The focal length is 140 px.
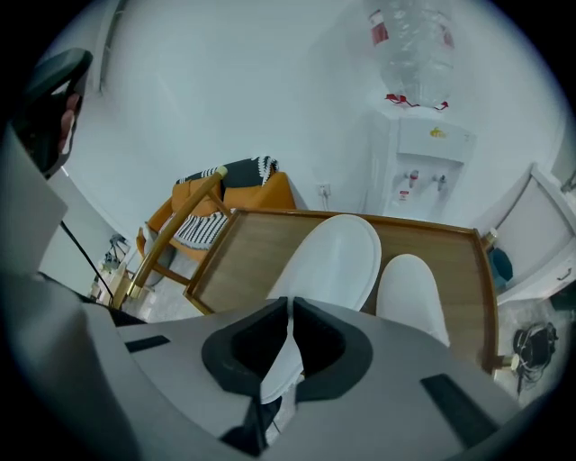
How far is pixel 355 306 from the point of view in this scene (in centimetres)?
12.5

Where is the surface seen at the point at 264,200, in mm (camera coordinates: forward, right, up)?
(709, -140, 169)

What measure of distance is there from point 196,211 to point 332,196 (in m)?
1.15

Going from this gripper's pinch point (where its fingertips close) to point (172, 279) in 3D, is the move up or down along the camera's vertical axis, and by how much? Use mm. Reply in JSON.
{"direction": "down", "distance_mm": 65}

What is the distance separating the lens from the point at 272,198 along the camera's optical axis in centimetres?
76.4

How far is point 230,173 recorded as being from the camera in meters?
0.95

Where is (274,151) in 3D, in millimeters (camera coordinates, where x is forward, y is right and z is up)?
(771, -101, 499)

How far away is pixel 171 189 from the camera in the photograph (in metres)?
1.65

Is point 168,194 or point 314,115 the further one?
point 168,194

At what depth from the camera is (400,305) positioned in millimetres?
155

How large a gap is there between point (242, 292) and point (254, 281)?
3.4cm

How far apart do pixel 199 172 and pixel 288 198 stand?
967 millimetres

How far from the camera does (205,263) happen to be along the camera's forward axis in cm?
33.0

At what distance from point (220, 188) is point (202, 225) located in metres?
0.33

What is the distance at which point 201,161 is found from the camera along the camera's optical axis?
3.411 feet

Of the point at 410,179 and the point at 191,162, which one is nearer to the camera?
the point at 410,179

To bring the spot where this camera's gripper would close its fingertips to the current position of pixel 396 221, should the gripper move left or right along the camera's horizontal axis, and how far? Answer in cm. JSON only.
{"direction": "right", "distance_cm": 22.3}

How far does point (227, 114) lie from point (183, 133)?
0.57m

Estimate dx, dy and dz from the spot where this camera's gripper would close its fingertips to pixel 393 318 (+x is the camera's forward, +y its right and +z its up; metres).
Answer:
(0.042, 0.156, -0.072)

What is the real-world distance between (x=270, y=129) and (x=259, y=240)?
2.269 ft

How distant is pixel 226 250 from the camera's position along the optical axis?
0.34 metres

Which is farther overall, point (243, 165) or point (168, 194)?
point (168, 194)

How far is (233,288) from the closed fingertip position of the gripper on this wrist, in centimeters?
21.3

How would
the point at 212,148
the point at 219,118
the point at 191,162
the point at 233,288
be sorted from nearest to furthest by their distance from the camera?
the point at 233,288 < the point at 219,118 < the point at 212,148 < the point at 191,162

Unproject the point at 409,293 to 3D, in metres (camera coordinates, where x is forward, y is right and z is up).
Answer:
(0.159, 0.182, -0.096)

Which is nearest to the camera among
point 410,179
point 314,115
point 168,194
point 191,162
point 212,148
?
point 410,179

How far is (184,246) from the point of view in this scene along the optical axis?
95.2cm
